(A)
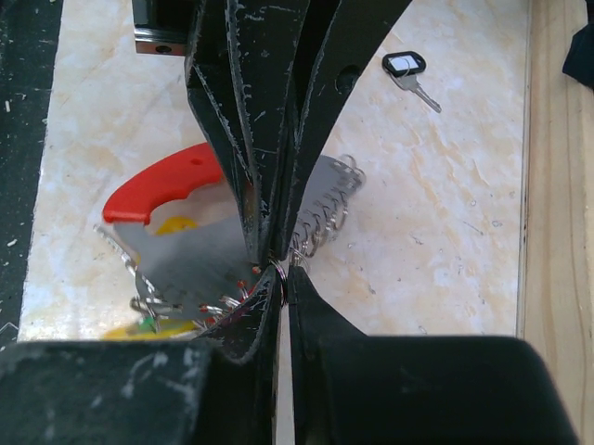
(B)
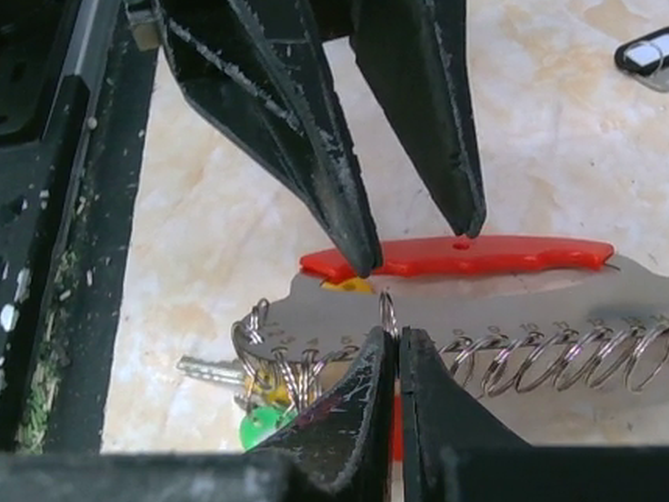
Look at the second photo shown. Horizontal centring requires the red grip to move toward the left.
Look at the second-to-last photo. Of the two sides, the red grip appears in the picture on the left.
